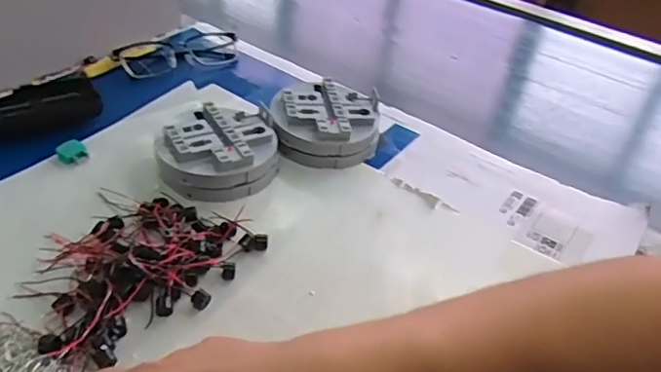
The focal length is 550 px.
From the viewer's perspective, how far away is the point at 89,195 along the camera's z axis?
1.496ft

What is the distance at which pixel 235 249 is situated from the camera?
0.421 metres

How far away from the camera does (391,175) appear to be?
0.509m

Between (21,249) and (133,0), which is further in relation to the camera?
(133,0)

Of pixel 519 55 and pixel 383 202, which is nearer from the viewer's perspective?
pixel 383 202

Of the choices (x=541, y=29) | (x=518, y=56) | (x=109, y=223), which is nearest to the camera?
(x=109, y=223)

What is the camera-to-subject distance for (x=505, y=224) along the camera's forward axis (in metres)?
0.472

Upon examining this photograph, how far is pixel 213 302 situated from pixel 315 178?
0.518 ft

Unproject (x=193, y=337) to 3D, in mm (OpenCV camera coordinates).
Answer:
(-89, 99, 360)

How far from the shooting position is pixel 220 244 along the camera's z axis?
416 mm

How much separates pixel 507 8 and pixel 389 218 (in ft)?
1.889

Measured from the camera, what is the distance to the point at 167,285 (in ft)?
1.234

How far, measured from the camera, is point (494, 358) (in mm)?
249

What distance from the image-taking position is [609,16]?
89.12 inches

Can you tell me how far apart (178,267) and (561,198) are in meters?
0.341

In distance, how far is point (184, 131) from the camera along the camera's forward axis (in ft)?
1.544

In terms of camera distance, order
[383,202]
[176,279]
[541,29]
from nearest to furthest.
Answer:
[176,279], [383,202], [541,29]

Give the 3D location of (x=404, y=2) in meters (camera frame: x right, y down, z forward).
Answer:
(0.142, -0.353, 1.059)

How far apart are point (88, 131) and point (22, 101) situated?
68mm

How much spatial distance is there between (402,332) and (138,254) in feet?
0.678

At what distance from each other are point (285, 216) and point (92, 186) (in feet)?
0.546

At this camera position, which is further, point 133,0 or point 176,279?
point 133,0

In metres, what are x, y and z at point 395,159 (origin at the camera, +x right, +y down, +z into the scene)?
(0.062, -0.026, 0.528)
